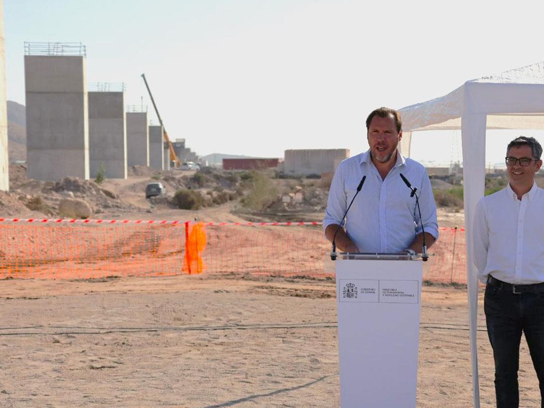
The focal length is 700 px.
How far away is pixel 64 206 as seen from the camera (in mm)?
30541

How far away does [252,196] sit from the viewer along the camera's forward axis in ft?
125

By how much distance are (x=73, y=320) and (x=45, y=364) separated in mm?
2281

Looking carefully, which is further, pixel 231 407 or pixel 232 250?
pixel 232 250

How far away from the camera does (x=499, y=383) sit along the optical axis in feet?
15.8

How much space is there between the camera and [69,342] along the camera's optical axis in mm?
8482

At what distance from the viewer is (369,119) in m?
4.38

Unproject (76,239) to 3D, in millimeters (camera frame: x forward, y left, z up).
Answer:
(21335, 5940, -1085)

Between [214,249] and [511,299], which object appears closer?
[511,299]

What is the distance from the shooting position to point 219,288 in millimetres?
12684

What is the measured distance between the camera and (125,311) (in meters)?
10.3

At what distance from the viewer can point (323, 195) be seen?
128 feet

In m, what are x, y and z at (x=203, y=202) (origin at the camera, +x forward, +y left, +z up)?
(39.83, 3.90, 0.10)

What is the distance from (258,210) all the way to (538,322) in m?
32.3

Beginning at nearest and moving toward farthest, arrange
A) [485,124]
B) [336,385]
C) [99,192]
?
[485,124]
[336,385]
[99,192]

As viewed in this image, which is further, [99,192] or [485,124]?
[99,192]

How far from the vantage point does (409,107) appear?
24.1ft

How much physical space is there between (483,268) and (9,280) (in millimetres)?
11617

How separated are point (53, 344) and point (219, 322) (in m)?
2.29

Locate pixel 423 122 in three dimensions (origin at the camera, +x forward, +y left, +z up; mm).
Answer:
(6901, -1488, 795)

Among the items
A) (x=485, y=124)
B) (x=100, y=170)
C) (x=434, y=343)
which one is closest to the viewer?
(x=485, y=124)

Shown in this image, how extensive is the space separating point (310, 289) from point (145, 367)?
5.97 metres

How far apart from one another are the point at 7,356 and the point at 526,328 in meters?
5.66
